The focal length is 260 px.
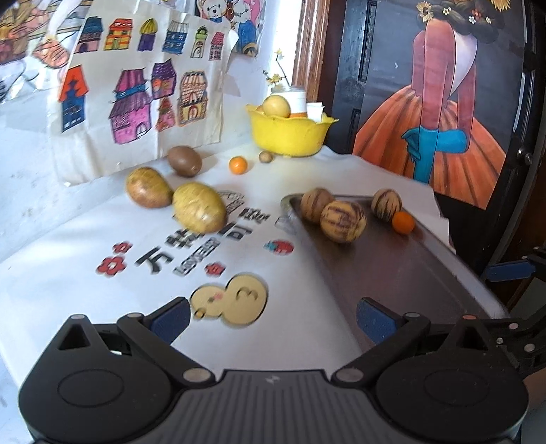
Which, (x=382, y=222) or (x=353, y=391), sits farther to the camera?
(x=382, y=222)

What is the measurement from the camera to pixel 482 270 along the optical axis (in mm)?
883

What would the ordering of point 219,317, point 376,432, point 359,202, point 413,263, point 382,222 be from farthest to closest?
point 359,202 > point 382,222 > point 413,263 > point 219,317 > point 376,432

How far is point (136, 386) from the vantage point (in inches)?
1.92

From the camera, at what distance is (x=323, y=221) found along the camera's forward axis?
0.967 feet

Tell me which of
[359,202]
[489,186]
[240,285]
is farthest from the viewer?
[489,186]

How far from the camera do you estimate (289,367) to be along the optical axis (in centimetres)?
16.0

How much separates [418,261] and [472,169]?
0.765m

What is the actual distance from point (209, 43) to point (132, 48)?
0.603 feet

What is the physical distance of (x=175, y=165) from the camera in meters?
0.410

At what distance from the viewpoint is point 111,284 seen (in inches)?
7.93

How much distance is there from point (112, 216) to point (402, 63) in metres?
0.914

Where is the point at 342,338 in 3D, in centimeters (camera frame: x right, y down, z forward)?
(5.6, 9.2, 18.7)

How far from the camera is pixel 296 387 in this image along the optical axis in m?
0.053

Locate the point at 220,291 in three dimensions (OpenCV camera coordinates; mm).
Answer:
(-46, 60, 218)

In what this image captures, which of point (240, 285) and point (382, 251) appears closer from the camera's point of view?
point (240, 285)

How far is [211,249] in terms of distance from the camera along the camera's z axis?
0.880 ft

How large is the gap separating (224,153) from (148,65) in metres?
0.279

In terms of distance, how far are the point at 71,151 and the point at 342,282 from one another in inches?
13.90

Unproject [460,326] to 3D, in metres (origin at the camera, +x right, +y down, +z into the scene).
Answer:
(0.072, 0.039, 0.075)

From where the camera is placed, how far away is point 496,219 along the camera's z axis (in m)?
0.776

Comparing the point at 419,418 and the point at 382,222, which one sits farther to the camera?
the point at 382,222

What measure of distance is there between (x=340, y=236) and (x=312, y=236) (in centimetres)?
3.9
